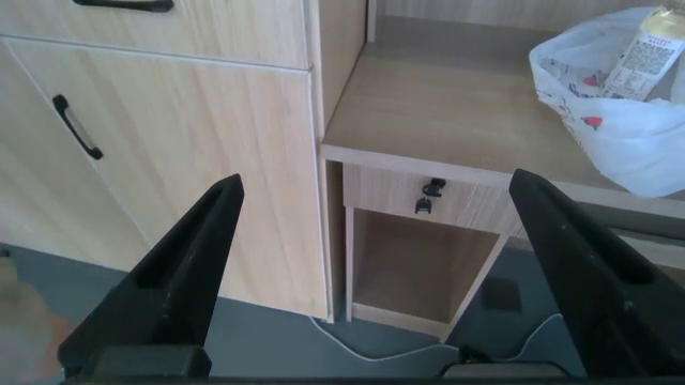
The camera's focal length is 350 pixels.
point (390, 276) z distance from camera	0.98 metres
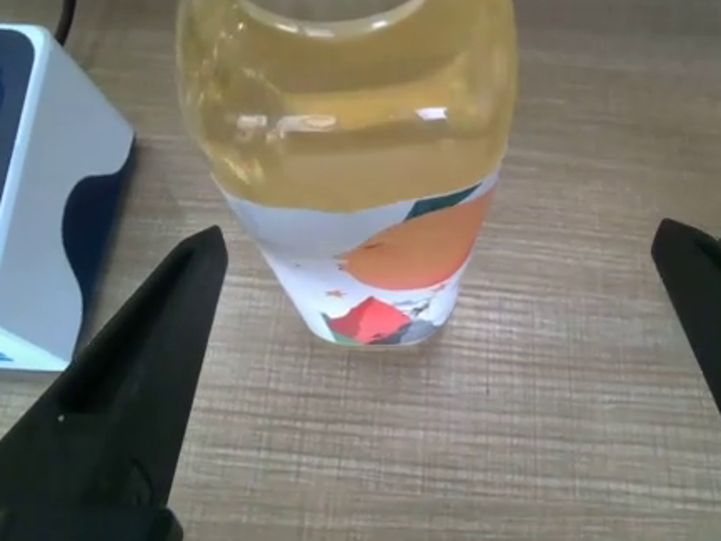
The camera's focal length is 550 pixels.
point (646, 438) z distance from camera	0.21 metres
